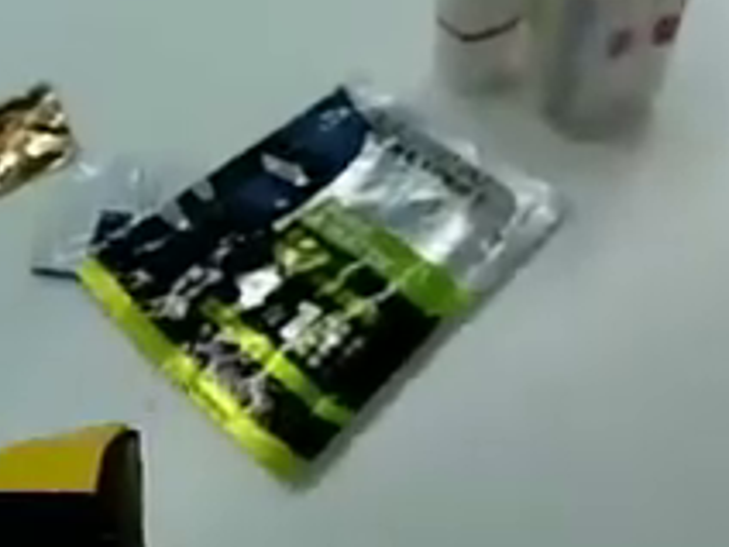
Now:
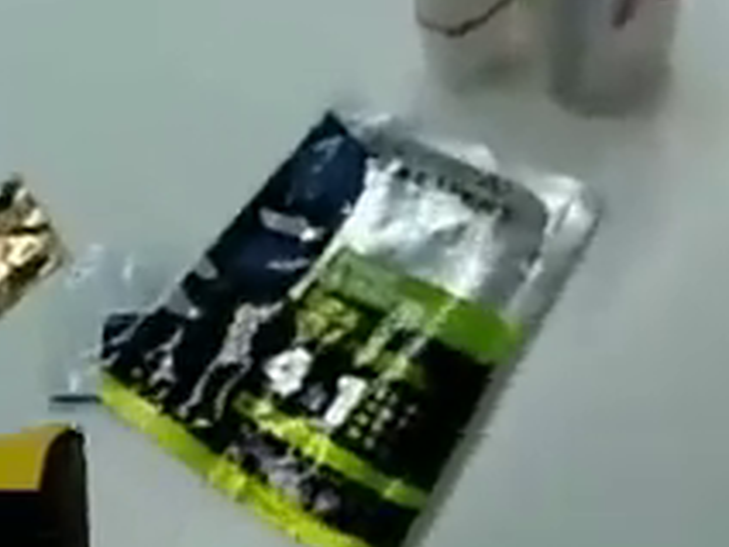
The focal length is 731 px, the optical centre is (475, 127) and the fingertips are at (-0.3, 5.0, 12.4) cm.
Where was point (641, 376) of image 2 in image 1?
[573, 357]
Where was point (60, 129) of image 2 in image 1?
[95, 51]
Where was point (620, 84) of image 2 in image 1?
[605, 114]
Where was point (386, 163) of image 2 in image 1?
[383, 138]
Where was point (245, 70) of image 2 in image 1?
[274, 38]
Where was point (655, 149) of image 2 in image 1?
[625, 173]
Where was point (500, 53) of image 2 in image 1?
[503, 69]
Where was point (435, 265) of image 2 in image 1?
[409, 229]
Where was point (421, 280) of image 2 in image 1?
[393, 237]
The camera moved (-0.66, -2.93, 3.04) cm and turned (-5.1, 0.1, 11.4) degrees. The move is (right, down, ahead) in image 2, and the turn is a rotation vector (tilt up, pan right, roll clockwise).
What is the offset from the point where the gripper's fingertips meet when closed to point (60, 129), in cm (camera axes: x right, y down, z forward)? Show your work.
Same point in image 1: (95, 51)
Lens distortion: significant, but it mostly cancels in the depth
Without the rotation = (95, 51) rotated by (5.1, -0.1, -11.4) degrees = (76, 63)
Shift in y = 63 - 129 = -66 px
Pixels from centre = 63 - 127 = -64 px
Depth = (focal length × move down - pixels from centre × move ahead) / shift = (731 × (-2.93) - (-64) × 3.04) / (-66) = (-2141.83 - (-194.56)) / (-66) = -1947.27 / (-66) = 29.5 cm
Right of the camera ≈ -19.0 cm
Down from the camera ≈ 0.1 cm
From the fingertips = (right, down, depth) - fingertips = (-19.0, 0.1, 29.5) - (-0.3, 5.0, 12.4) = (-18.7, -4.9, 17.1) cm
If I closed now, would that point be between the fingertips? no
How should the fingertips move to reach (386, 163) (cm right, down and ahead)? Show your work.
Same point in image 1: (383, 138)
Lens distortion: small
Without the rotation = (383, 138) rotated by (5.1, -0.1, -11.4) degrees = (379, 91)
Shift in y = 91 - 163 = -72 px
Pixels from centre = 91 - 127 = -36 px
Depth = (focal length × move down - pixels from centre × move ahead) / shift = (731 × (-2.93) - (-36) × 3.04) / (-72) = (-2141.83 - (-109.44)) / (-72) = -2032.39 / (-72) = 28.2 cm
Right of the camera = (x - centre x) × depth / focal length = (386 - 475) × 28.2 / 731 = -3.4 cm
Down from the camera = (y - centre y) × depth / focal length = (163 - 127) × 28.2 / 731 = 1.4 cm
From the fingertips = (right, down, depth) - fingertips = (-3.4, 1.4, 28.2) - (-0.3, 5.0, 12.4) = (-3.1, -3.6, 15.8) cm
If I closed now, would that point be between the fingertips? no
